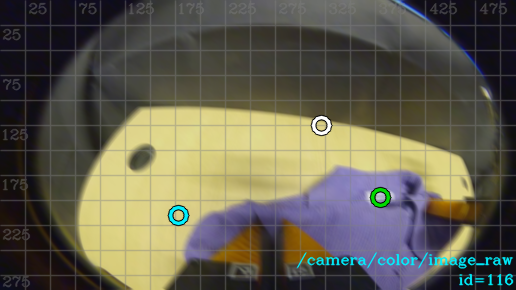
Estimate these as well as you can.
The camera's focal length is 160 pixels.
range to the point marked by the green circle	15.8 cm
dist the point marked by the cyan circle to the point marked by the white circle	30.5 cm
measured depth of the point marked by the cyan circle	16.4 cm
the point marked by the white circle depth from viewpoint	29.1 cm
